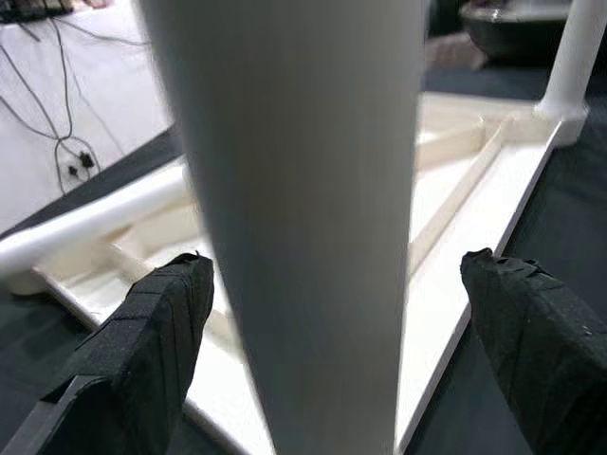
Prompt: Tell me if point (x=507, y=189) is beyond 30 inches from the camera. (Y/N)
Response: N

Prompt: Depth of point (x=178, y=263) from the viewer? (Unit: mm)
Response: Around 97 millimeters.

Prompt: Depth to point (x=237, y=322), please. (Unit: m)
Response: Roughly 0.089 meters.

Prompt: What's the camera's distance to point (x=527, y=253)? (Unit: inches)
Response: It's roughly 11.0 inches from the lens.

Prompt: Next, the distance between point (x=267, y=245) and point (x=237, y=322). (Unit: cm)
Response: The distance is about 3.0 centimeters.

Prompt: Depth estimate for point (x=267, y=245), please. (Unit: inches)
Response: About 2.7 inches.

